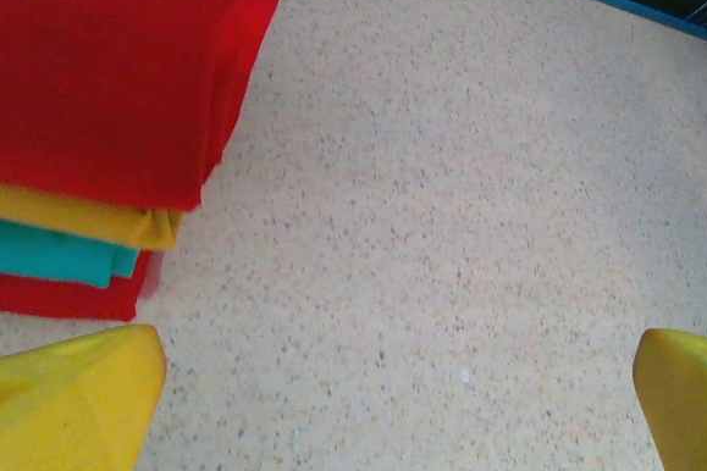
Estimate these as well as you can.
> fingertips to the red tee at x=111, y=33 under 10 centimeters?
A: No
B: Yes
A
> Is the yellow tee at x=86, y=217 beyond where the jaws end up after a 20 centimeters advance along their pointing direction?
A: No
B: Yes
A
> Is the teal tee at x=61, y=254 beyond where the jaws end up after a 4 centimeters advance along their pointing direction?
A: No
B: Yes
B
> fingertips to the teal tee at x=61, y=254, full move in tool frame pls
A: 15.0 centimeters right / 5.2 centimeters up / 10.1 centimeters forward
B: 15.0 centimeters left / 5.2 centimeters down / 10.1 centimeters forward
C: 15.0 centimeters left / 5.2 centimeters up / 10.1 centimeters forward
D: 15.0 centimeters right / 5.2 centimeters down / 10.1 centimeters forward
B
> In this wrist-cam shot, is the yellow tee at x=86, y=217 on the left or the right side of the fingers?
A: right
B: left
B
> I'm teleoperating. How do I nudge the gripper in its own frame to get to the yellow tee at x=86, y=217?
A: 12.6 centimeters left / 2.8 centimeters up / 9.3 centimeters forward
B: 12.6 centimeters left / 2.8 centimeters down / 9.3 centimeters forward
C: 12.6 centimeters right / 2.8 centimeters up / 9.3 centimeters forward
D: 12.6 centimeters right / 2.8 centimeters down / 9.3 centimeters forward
B
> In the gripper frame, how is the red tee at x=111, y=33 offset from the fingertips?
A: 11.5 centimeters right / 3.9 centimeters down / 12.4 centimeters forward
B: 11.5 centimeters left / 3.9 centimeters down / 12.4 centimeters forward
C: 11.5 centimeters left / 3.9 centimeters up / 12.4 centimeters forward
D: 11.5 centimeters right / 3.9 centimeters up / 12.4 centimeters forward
C
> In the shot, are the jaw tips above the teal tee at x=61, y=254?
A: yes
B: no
B
